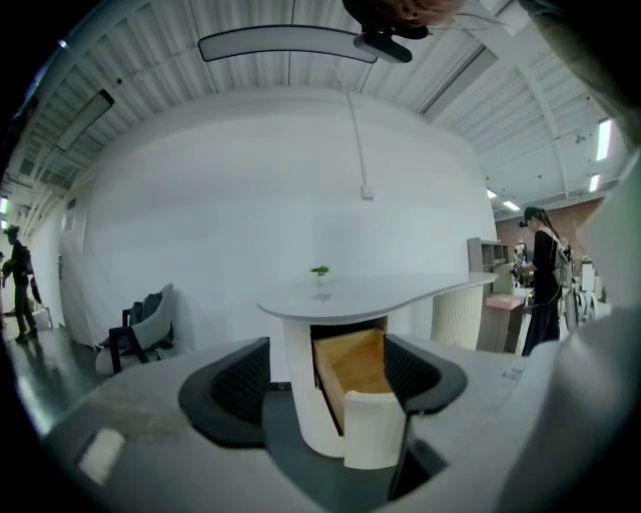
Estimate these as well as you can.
- Which object, the small plant or the spot at (369, 157), has more distance to the camera? Tell me briefly.
- The spot at (369, 157) is more distant.
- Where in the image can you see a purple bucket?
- I don't see any purple bucket in this image.
- How far away from the viewer does the spot at (410, 151) sit? Tell me briefly.
- It's 106.5 cm away.
